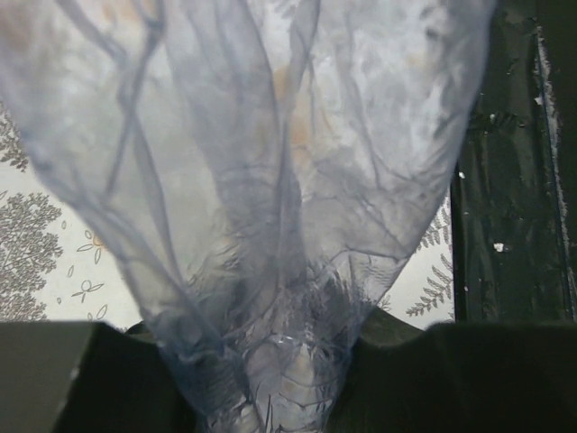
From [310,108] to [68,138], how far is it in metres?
0.165

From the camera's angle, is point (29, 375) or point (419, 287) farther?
point (419, 287)

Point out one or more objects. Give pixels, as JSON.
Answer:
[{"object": "clear bottle", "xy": [270, 225]}]

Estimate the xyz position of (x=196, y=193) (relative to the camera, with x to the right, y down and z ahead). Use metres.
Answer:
(-0.051, -0.016, 0.211)

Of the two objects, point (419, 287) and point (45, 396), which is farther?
point (419, 287)

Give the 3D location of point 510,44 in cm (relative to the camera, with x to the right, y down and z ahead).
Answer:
(17.1, -13.0, 26.0)

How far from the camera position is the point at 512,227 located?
228 millimetres

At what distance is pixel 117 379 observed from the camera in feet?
0.101

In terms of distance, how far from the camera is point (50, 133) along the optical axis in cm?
24.0

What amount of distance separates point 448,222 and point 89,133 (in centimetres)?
24.6

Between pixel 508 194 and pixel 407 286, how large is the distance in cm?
9.5

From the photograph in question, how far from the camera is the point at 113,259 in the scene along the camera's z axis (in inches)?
9.17

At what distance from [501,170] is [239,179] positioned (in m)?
0.177

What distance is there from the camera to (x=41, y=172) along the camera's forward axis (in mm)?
245

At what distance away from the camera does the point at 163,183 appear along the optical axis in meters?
0.213

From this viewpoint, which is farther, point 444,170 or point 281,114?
point 444,170

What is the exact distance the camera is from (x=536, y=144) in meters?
0.240

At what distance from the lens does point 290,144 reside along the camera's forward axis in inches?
8.33
